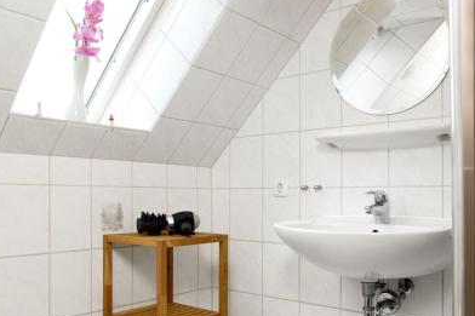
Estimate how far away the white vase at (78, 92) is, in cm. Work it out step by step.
Opposite edges: (85, 56), (75, 121)
True size ~ 26.6 cm
Size in the image = sqrt((85 - 75)**2 + (121 - 56)**2) = 66 px
Focal length ~ 480 px
Distance = focal length * true size / size in the image = 480 * 26.6 / 66 = 193.5 cm
